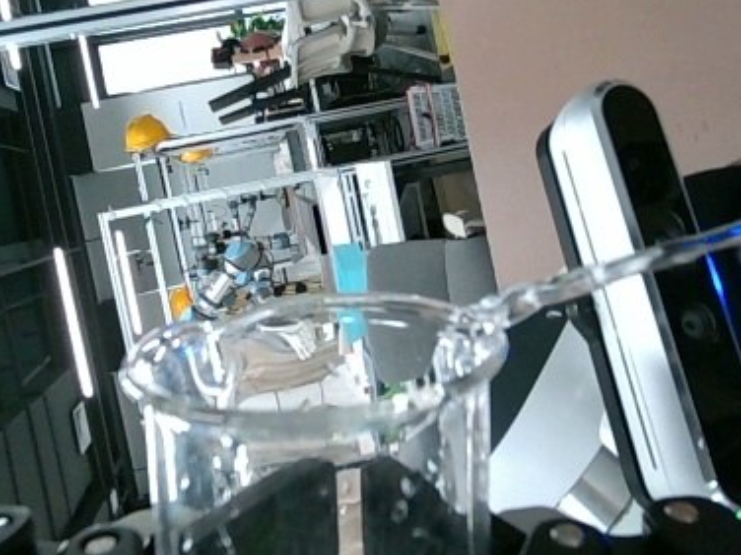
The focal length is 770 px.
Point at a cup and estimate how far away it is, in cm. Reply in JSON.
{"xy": [318, 424], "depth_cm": 9.2}
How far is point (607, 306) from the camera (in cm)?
20.4
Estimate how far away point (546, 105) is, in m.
0.999
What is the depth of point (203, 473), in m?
0.094
